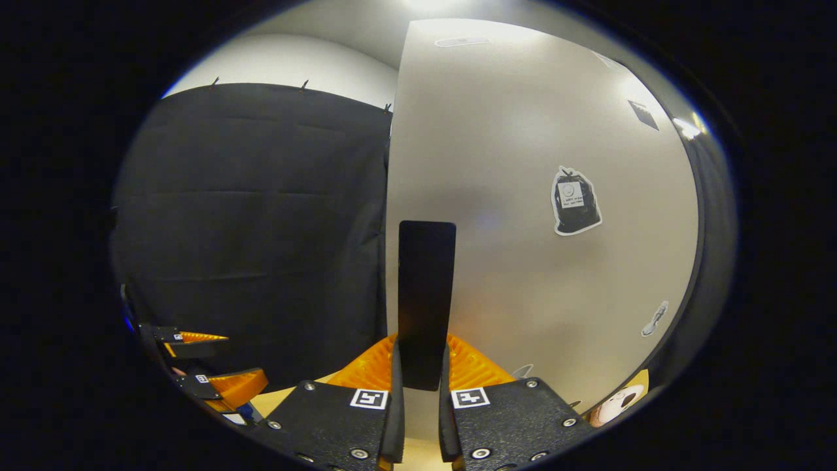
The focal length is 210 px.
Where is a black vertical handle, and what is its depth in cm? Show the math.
Position in the image: (426, 237)
Edge pixels: (398, 305), (450, 306)
Size in pixels = sqrt((450 - 398)**2 + (306 - 305)**2) = 52 px
True size ~ 3.0 cm
Depth = focal length * true size / size in pixels = 210 * 3.0 / 52 = 12.1 cm
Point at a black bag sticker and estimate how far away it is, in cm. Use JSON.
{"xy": [573, 205], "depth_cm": 11.6}
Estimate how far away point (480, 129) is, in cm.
13.0
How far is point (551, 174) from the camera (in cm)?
11.9
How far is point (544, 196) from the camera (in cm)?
12.1
